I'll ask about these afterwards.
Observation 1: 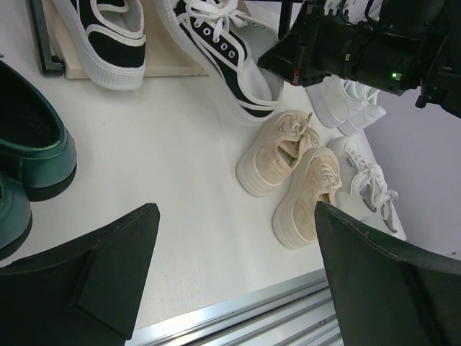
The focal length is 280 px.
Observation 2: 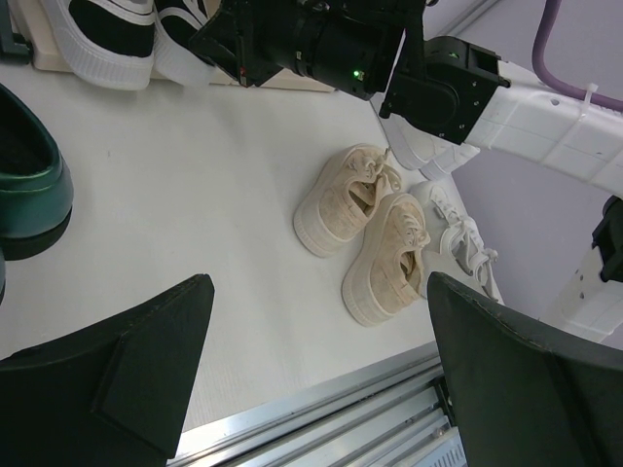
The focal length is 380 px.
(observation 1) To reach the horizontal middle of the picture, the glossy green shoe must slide right.
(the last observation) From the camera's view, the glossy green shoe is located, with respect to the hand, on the left.
